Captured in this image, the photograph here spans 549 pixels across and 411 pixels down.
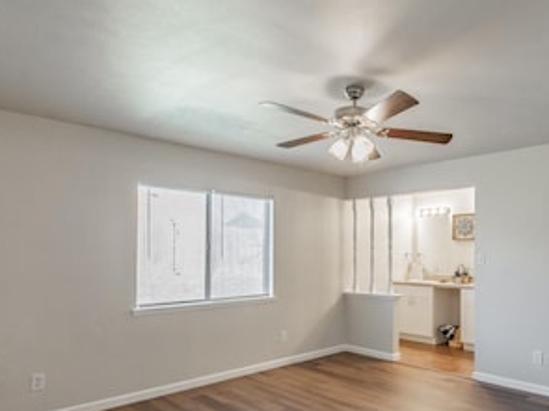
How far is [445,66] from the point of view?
8.15 feet

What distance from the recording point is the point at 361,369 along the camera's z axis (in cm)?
489

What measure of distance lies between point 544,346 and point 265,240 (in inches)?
127

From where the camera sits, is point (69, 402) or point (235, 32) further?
point (69, 402)

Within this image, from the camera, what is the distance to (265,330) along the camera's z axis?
512 cm

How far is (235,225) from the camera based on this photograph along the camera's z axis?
5.17 m

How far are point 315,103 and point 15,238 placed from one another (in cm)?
250

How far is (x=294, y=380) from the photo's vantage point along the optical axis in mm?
4566

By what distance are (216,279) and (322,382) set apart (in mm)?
1572

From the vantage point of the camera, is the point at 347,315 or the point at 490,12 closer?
the point at 490,12

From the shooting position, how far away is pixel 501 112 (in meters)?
3.16

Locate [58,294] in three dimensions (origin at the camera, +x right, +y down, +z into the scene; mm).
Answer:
(-1670, 761, 3964)

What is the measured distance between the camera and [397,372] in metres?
4.66

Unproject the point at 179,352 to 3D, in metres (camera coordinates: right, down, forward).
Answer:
(-0.87, 1.47, 4.50)

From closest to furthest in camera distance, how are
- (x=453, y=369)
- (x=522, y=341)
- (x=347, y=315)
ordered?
(x=522, y=341), (x=453, y=369), (x=347, y=315)

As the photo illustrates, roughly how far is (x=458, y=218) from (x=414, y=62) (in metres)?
4.90

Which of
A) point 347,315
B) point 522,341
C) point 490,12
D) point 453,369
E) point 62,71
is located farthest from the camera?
point 347,315

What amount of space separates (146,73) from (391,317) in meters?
3.88

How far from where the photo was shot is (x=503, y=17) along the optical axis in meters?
1.95

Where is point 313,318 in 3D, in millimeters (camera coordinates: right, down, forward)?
(543, 1468, 5560)

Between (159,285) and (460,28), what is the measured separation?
356cm

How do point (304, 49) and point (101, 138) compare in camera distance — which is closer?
point (304, 49)

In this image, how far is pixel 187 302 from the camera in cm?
469
